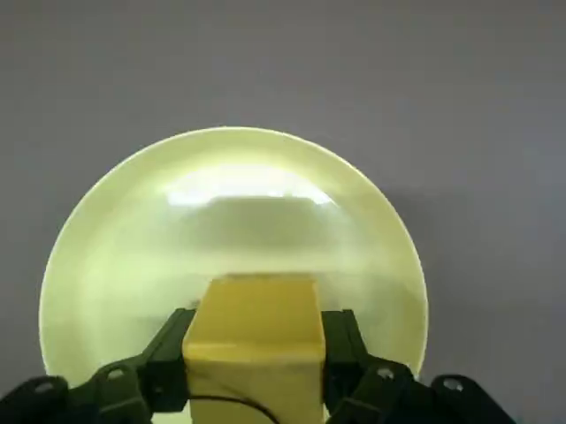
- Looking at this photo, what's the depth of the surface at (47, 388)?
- 9.1 cm
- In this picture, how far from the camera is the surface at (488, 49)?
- 18.5 cm
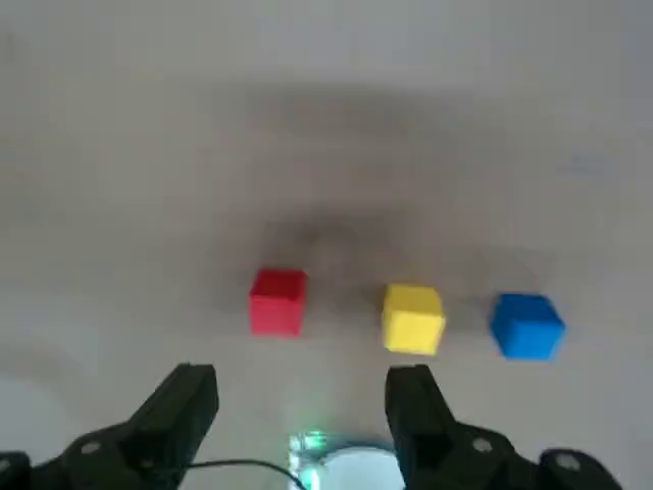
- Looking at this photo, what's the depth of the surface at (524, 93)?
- 31.8 cm
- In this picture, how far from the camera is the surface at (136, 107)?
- 33.3 cm
